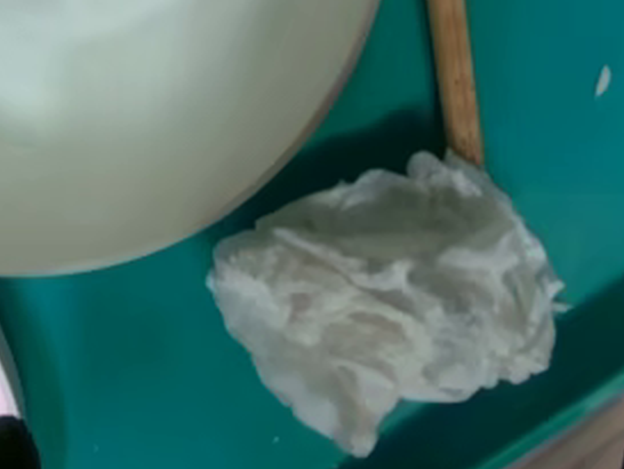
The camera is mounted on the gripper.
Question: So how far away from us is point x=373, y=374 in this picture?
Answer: approximately 0.157m

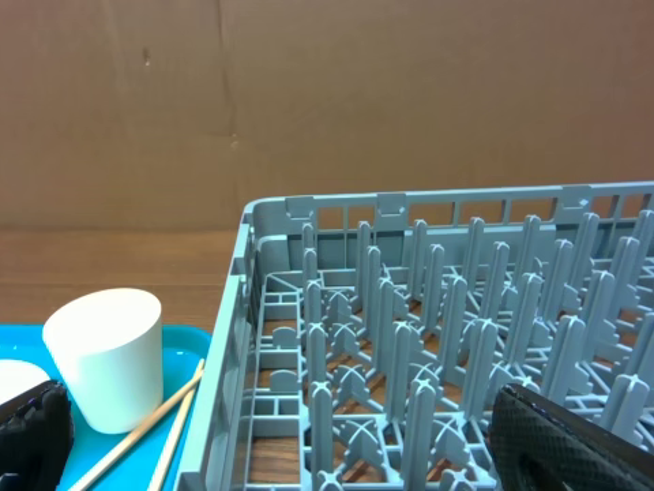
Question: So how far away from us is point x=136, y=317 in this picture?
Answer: approximately 0.293m

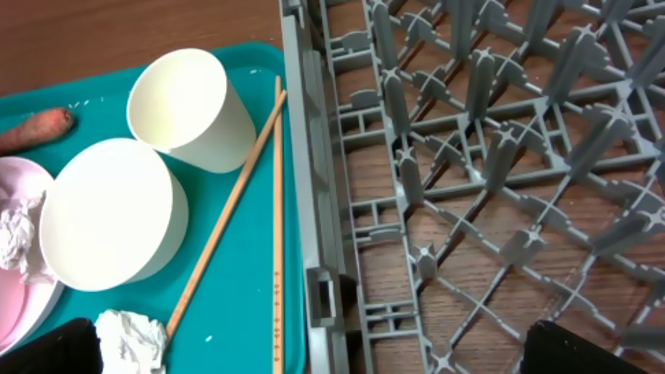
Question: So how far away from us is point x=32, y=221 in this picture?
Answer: approximately 0.344m

